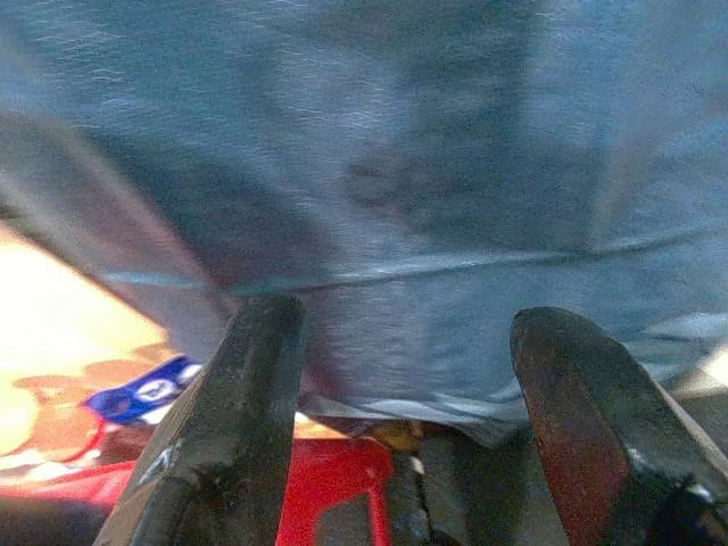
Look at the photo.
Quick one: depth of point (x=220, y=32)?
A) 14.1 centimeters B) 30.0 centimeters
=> A
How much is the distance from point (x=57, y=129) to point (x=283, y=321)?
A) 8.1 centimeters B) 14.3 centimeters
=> B
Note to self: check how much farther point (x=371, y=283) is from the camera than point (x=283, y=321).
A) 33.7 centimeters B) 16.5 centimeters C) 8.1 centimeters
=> B
